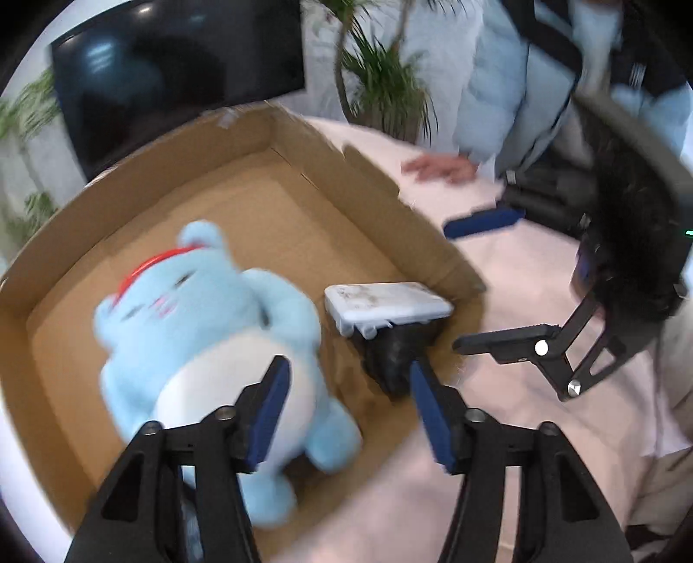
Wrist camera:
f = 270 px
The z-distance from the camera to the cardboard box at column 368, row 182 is 24 centimetres.
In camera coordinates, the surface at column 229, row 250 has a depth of 25 centimetres.
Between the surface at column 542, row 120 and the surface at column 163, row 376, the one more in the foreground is the surface at column 163, row 376.
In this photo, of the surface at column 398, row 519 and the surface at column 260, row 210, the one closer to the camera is the surface at column 398, row 519.
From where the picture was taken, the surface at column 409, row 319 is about 21 centimetres away.
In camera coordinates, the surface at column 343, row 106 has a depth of 119 centimetres.
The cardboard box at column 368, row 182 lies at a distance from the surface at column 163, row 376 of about 23 centimetres.
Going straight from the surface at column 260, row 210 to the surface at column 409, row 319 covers 20 centimetres.
